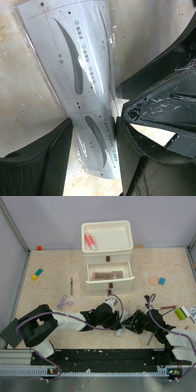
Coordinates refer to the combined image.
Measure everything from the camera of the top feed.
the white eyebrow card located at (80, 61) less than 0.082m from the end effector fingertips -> yes
